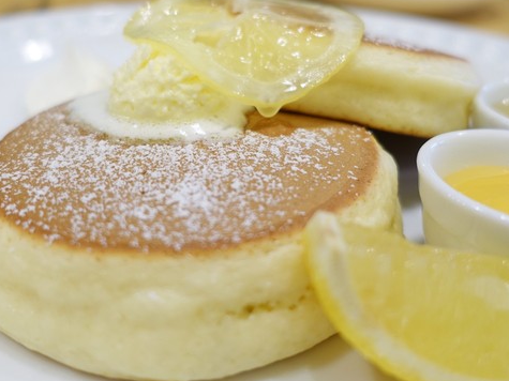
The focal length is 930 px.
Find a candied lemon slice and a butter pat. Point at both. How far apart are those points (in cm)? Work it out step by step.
Candied lemon slice: pixel (251, 42), depth ≈ 26.2 cm
Butter pat: pixel (161, 102), depth ≈ 25.9 cm
Gap across the image ≈ 3.0 cm
Depth gap = 26.2 - 25.9 = 0.3 cm
Straight-line distance = √(gap across the image² + depth gap²) = √(3.0² + 0.3²) = 3.0 cm
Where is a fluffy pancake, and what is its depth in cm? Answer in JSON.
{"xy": [161, 241], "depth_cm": 21.7}
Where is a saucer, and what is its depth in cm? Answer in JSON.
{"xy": [443, 3], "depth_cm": 46.4}
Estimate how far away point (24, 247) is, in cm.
22.1
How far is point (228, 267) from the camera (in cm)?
21.5
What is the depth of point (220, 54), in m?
0.260
